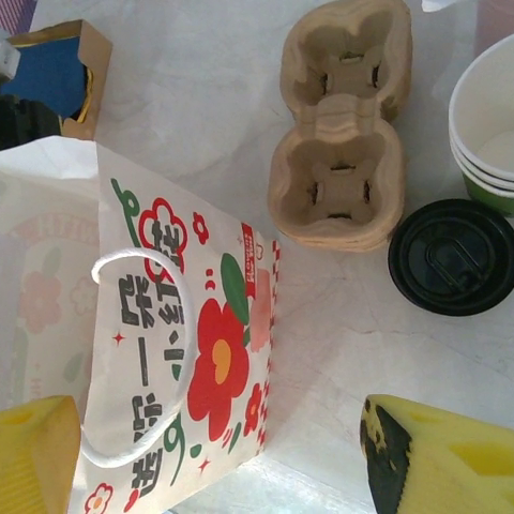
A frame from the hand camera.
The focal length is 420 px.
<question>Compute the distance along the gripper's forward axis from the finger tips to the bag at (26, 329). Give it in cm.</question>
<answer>18.6 cm</answer>
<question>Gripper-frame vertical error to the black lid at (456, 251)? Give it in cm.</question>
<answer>7.0 cm down</answer>
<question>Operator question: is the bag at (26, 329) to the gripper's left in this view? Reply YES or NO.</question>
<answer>YES</answer>
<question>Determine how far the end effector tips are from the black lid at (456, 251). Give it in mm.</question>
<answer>314 mm</answer>
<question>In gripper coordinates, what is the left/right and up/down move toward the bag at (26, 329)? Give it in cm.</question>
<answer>14.0 cm left, then 11.1 cm down</answer>
